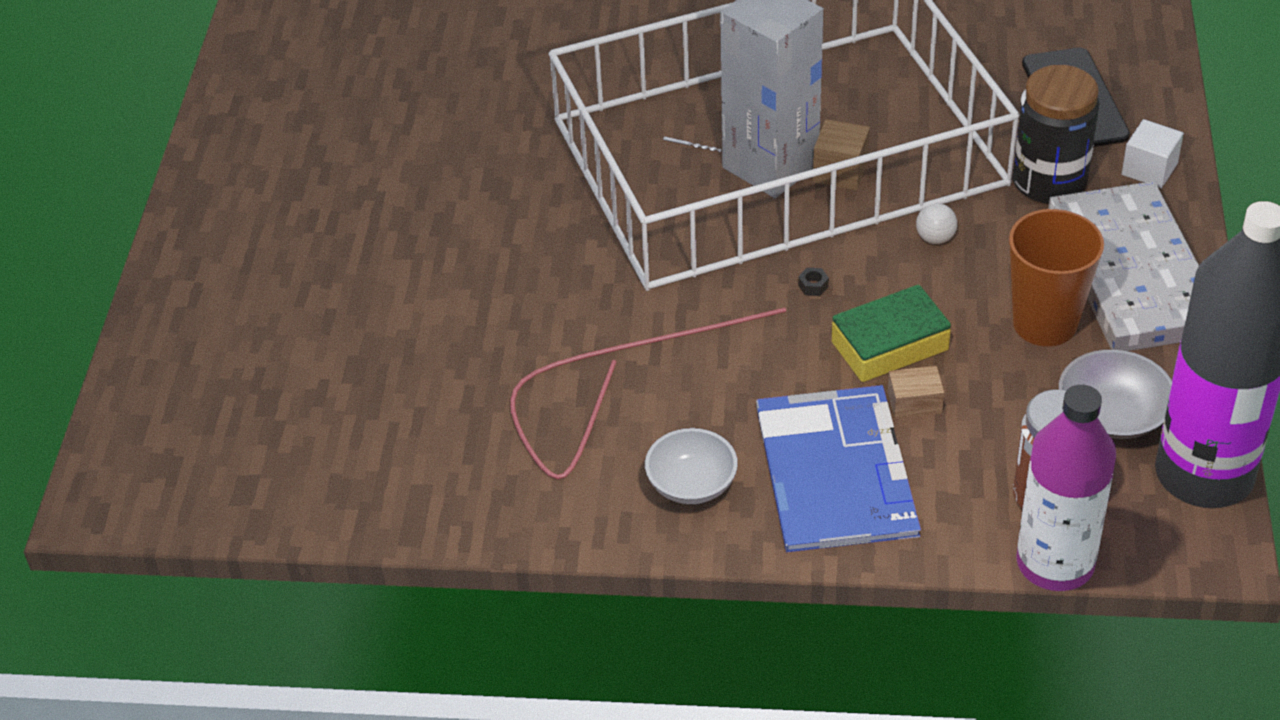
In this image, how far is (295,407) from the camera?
199.4 cm

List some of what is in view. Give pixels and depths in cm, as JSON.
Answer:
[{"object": "sponge", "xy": [890, 332], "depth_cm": 198.2}, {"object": "ball", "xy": [936, 223], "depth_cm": 208.2}]

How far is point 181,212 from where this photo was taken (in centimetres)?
218.6

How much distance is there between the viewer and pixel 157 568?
1.892m

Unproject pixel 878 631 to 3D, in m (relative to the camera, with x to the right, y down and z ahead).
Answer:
(0.290, 0.330, 2.587)

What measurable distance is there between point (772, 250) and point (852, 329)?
15.8 centimetres

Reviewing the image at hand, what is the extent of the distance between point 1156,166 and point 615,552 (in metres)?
0.707

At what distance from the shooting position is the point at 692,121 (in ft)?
7.391

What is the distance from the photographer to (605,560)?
1.856 meters

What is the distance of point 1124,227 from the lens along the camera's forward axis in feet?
6.834

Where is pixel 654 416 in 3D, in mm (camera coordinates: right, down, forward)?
(13, 52, 1969)

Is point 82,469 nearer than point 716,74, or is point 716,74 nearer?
point 82,469

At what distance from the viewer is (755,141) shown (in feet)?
6.998

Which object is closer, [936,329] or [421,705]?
[421,705]

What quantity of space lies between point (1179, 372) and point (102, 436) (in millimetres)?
975

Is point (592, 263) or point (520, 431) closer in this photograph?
point (520, 431)

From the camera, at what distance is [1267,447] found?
2.762m

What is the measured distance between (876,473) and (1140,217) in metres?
0.418
